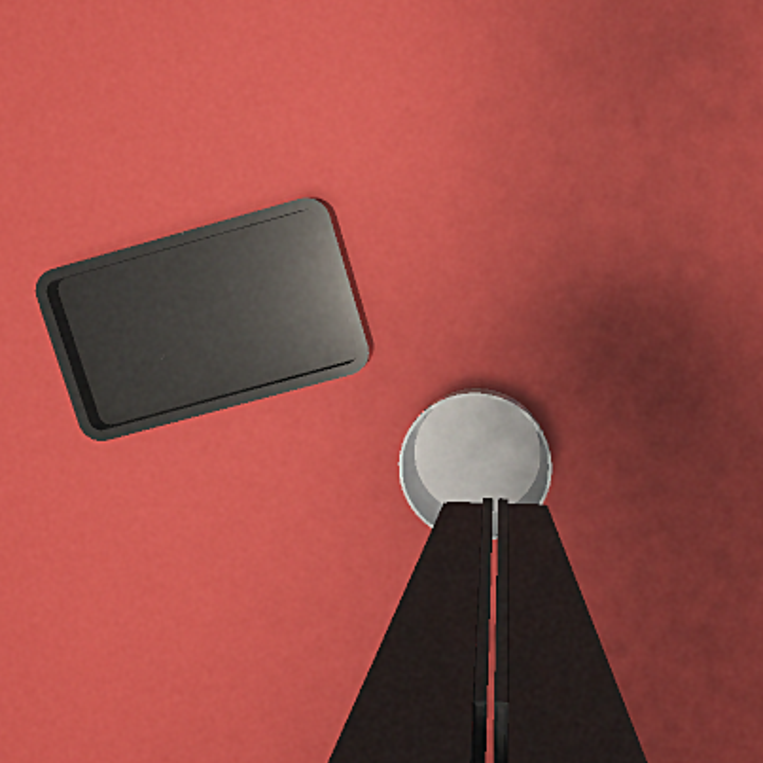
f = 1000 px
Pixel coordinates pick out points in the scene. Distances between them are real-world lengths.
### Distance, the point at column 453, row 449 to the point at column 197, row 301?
11.9 centimetres

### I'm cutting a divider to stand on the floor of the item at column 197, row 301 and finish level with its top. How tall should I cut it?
1.0 centimetres

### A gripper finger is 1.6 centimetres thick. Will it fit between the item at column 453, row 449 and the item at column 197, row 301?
yes

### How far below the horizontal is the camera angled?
77 deg

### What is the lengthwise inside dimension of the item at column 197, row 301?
11.3 centimetres

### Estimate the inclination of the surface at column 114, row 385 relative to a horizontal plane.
0 deg

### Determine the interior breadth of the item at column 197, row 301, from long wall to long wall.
6.3 centimetres

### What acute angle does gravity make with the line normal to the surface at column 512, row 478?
0 deg

